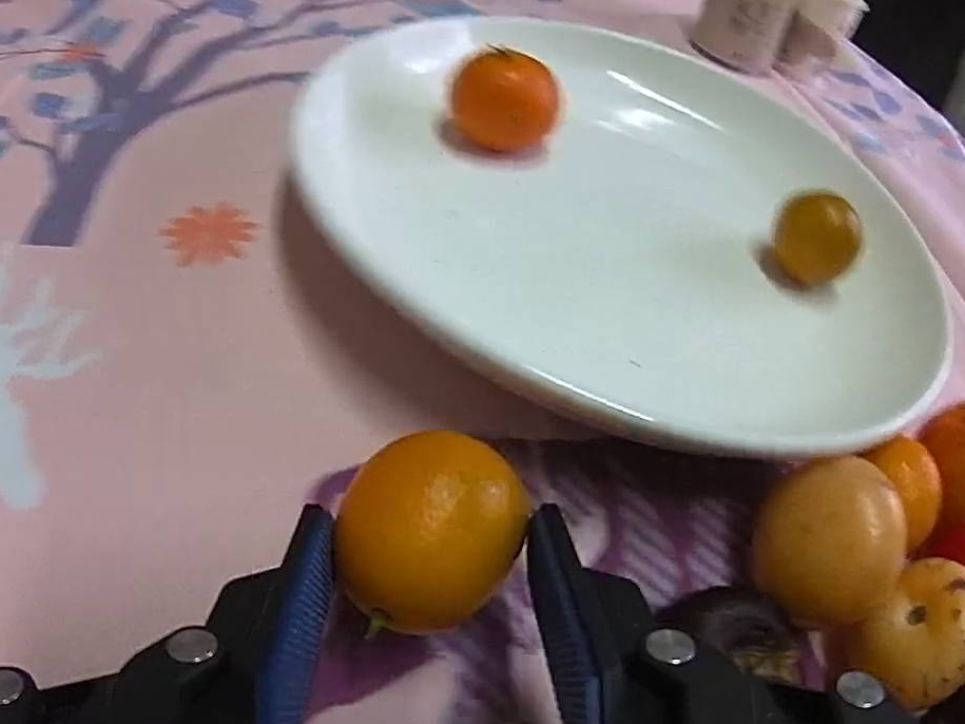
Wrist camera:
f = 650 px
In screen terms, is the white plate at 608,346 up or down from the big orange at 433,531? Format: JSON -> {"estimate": "up"}
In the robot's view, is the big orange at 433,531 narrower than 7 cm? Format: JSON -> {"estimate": true}
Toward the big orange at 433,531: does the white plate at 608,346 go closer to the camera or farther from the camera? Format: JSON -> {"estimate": "closer"}
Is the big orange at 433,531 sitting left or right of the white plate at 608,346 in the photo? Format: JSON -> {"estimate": "left"}
